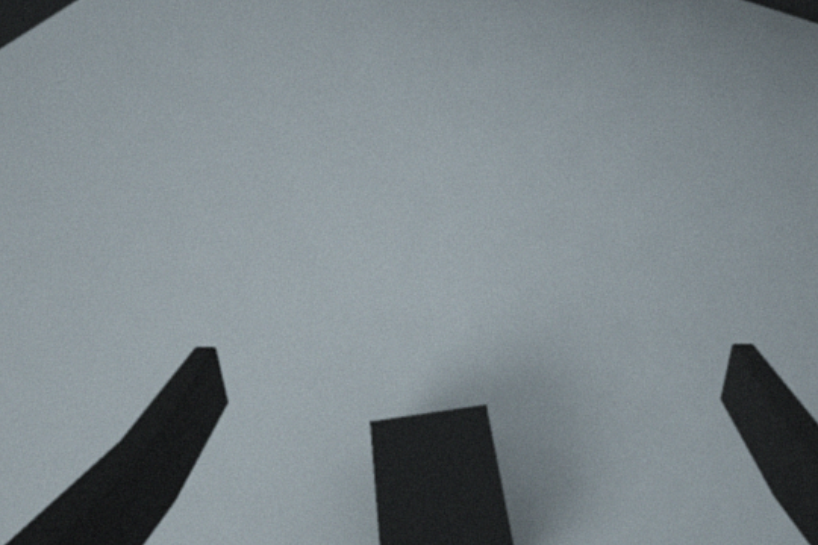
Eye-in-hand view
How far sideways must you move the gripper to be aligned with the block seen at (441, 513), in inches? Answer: left by 0.5 inches
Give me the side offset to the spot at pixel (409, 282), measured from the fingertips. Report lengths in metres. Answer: left by 0.036 metres
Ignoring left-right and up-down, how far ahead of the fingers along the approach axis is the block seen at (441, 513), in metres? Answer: about 0.049 metres
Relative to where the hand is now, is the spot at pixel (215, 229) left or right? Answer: left
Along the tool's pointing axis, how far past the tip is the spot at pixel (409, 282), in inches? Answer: about 7.3 inches
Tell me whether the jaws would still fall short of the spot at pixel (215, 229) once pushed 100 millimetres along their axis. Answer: yes
